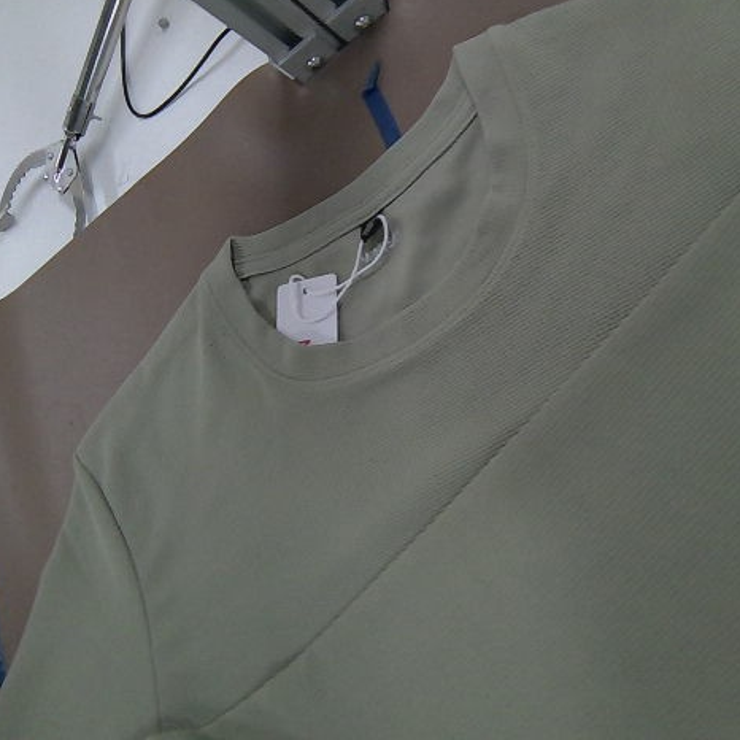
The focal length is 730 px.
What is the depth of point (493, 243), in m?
0.34
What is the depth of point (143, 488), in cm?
43.5
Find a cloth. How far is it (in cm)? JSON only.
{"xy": [575, 493], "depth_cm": 30.5}
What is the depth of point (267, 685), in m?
0.37
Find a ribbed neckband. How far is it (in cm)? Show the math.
Pixel: (474, 92)
Opposite edges: (252, 358), (521, 131)
Span in pixels = √((521 - 252)² + (358 - 131)²) = 352 px
Real span ≈ 18.3 cm
Distance from the camera = focal length · real span / span in pixels = 730 · 18.3 / 352 = 38.0 cm
